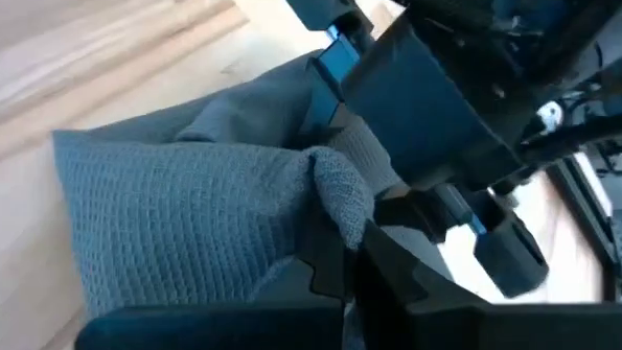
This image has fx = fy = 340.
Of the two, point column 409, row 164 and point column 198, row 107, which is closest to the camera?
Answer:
Point column 409, row 164 is the nearer one.
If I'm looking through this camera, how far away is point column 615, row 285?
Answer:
About 56 centimeters.
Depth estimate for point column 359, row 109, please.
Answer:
Maybe 11 centimeters.
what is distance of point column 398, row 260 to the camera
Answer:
Its depth is about 7 centimeters.
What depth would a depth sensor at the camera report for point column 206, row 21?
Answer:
Point column 206, row 21 sits about 21 centimeters away.
